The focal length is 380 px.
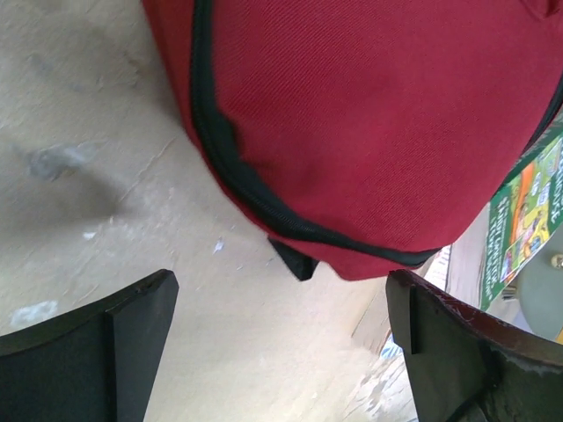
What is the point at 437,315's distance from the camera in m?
0.098

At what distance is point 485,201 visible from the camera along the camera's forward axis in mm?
249

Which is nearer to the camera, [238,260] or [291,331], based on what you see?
[238,260]

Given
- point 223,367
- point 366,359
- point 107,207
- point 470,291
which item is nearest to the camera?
point 107,207

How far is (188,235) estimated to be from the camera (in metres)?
0.192

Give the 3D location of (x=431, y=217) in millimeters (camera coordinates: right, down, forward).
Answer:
(87, 4, 214)

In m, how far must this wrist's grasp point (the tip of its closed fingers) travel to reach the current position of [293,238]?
0.017

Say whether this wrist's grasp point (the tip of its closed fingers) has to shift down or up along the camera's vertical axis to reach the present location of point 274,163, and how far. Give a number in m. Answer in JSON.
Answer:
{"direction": "up", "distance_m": 0.043}

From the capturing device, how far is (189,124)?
0.121 m

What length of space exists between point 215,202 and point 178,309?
0.064 metres

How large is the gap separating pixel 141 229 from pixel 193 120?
7.9 centimetres

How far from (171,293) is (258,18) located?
0.101 m

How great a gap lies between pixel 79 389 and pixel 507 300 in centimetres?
58.7

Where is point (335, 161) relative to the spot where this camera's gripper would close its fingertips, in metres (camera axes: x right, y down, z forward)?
(0.021, -0.047, 0.012)

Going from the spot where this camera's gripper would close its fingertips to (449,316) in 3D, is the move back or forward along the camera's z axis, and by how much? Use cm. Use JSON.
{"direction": "back", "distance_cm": 5.5}

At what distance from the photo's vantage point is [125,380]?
0.348ft

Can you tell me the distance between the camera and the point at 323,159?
154mm

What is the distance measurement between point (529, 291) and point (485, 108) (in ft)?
1.216

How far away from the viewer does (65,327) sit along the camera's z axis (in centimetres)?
8.8

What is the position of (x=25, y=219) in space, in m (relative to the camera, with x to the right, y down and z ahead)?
(-0.096, 0.003, 0.148)

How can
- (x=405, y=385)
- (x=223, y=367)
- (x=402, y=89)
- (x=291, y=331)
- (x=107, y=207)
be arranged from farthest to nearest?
(x=405, y=385) → (x=291, y=331) → (x=223, y=367) → (x=402, y=89) → (x=107, y=207)

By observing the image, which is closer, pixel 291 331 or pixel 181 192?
pixel 181 192

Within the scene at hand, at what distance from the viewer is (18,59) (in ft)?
0.416

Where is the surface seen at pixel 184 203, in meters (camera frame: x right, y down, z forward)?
(-0.046, -0.004, 0.183)

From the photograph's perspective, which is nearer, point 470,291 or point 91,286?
point 91,286

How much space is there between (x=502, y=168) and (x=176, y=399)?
263 millimetres

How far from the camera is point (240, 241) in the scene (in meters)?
0.213
